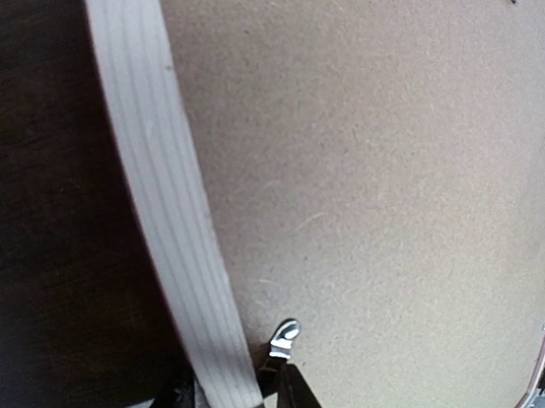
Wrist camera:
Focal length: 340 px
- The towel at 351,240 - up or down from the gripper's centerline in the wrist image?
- I can't tell, because I don't see any towel.
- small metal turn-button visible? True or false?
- True
